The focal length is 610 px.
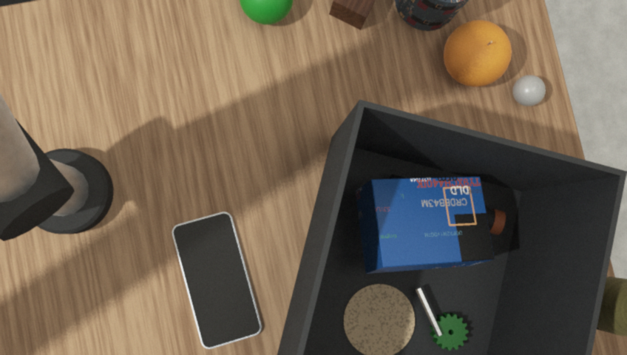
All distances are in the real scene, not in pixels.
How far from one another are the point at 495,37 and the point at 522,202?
0.210 meters

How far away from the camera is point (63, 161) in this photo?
2.318 feet

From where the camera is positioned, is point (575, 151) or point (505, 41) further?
point (575, 151)

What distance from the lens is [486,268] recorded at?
77.1 centimetres

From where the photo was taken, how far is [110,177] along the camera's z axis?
0.736 meters

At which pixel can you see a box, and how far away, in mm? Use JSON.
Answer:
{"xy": [423, 223], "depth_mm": 648}

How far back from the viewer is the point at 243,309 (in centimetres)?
73.5

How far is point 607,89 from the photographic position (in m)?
1.717

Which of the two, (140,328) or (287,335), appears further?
(140,328)

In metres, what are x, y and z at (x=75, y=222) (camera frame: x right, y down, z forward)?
(-0.274, 0.052, 0.701)

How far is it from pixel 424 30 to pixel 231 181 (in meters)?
0.315

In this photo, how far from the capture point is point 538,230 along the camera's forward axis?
0.707 meters

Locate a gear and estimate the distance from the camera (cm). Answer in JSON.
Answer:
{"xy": [453, 333], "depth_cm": 74.3}

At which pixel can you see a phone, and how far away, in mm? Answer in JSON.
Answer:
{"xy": [217, 279], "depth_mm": 735}

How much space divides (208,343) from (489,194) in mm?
397

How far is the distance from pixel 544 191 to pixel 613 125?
115.4 centimetres

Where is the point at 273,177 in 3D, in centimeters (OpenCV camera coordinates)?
(-4.9, 0.0, 76.1)

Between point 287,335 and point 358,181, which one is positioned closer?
point 287,335

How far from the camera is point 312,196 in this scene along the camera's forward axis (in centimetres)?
76.3

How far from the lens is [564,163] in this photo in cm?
57.8
